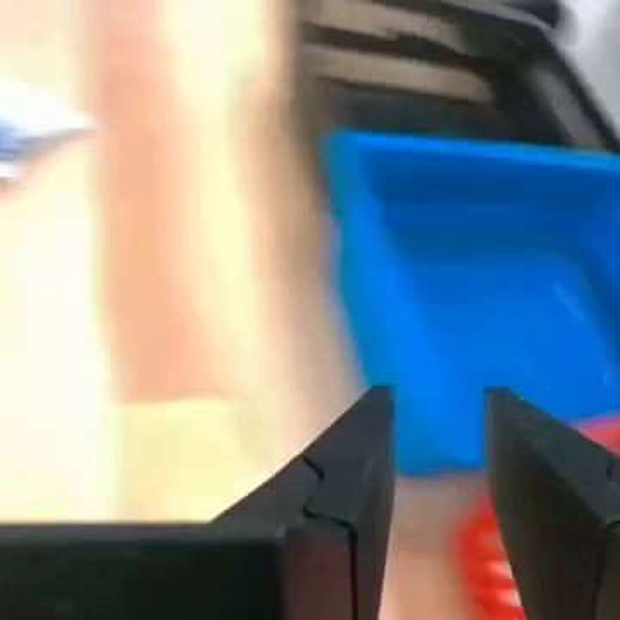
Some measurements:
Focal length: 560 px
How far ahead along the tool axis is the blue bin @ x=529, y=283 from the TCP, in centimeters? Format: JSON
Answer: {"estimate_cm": 15.8}
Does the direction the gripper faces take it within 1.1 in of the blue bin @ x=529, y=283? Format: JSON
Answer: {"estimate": false}
